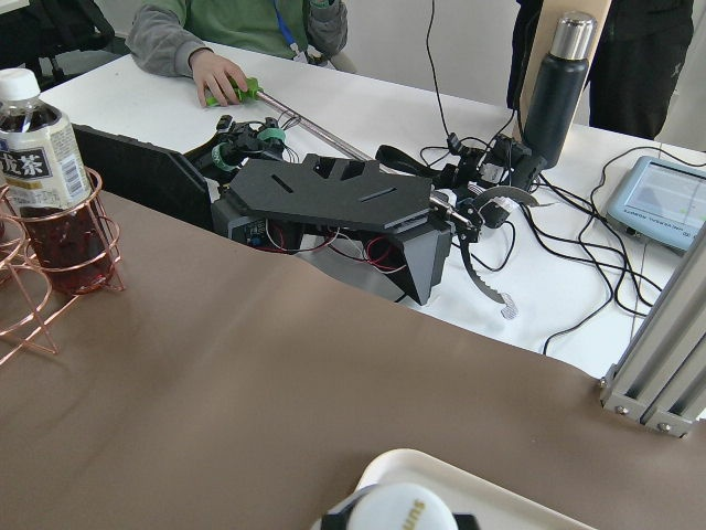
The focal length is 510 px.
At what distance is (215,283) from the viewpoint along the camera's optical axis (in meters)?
0.532

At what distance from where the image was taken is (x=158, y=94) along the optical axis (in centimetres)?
108.7

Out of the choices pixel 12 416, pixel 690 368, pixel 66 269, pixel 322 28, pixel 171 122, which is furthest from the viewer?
pixel 322 28

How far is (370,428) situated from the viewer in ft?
1.356

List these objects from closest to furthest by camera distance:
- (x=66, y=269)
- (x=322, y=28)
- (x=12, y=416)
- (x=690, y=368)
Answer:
(x=690, y=368) → (x=12, y=416) → (x=66, y=269) → (x=322, y=28)

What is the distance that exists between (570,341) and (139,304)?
49.0 centimetres

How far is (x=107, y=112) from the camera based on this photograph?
1026mm

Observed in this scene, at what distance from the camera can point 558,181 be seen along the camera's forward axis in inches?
33.92

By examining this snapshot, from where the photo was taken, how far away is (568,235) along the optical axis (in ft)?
2.490

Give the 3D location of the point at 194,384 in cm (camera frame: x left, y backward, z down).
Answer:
(13.9, -44.3, 10.5)

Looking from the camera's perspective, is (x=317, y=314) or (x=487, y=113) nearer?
(x=317, y=314)

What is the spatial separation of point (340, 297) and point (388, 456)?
0.584 feet

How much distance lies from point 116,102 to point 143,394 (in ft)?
2.721

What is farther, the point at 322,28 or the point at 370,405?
the point at 322,28

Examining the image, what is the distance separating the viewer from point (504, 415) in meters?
0.422

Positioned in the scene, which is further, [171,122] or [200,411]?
[171,122]

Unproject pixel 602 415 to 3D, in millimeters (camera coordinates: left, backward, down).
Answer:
(-205, -421, 126)

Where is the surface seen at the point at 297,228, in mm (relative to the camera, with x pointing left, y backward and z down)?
(75, -669, -46)

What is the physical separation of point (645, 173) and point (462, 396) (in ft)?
1.973

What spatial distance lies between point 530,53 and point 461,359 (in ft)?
2.298

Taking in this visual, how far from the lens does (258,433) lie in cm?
40.9

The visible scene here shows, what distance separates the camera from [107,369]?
1.489 feet

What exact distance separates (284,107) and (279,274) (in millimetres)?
517
